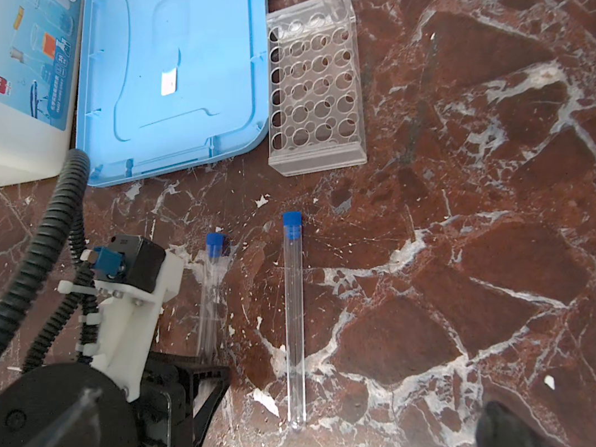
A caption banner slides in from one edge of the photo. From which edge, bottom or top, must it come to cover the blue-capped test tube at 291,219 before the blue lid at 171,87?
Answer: bottom
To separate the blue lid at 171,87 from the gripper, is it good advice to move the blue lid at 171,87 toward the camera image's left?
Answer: yes
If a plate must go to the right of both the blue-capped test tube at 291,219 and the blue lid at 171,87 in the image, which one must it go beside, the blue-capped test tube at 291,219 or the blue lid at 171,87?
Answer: the blue-capped test tube
